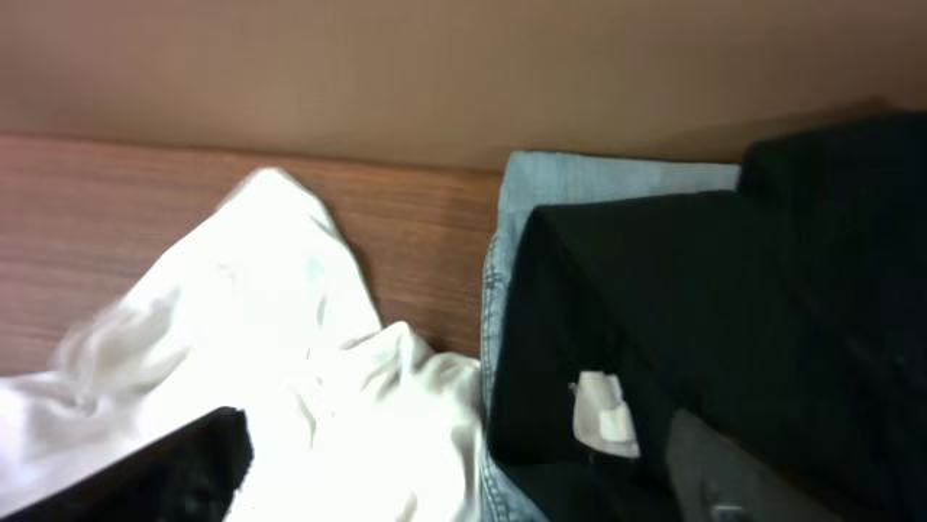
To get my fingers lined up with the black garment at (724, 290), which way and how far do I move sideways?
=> Right 95 millimeters.
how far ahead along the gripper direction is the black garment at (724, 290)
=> 77 millimeters.
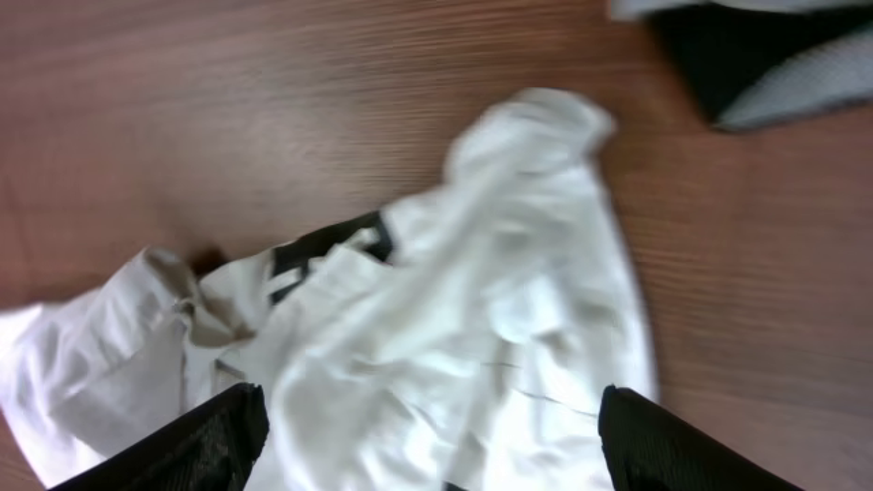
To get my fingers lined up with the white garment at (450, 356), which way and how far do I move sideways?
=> Right 8 millimeters.
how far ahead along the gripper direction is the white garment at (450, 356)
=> 81 millimeters.
